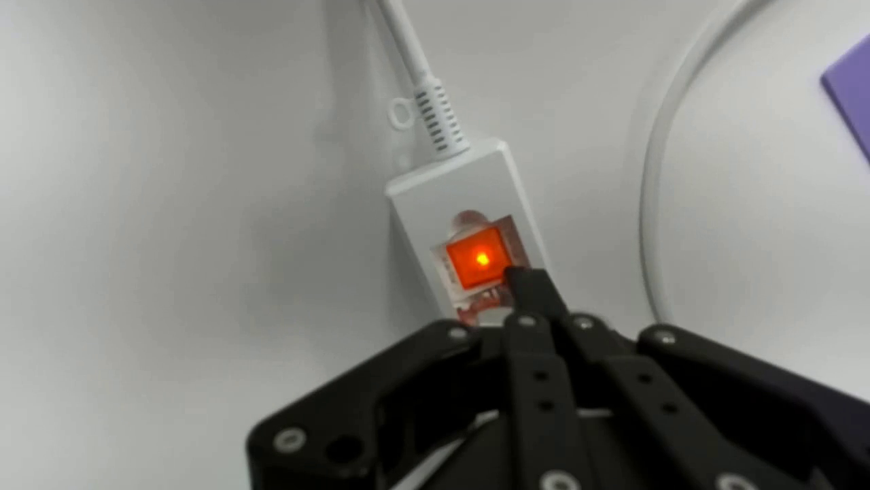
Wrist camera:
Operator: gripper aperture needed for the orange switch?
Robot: around 2.1 cm
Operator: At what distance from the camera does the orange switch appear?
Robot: around 19.4 cm
